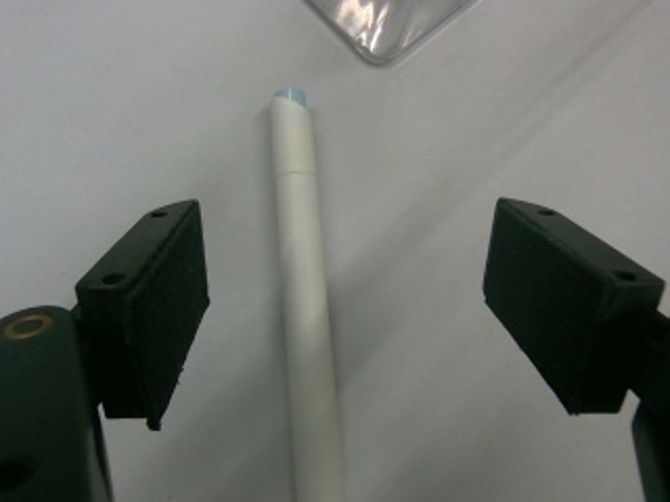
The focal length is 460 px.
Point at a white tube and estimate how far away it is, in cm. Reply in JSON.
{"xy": [304, 298], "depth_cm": 12.8}
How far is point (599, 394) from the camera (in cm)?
7.7
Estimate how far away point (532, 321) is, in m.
0.091
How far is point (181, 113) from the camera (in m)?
0.149
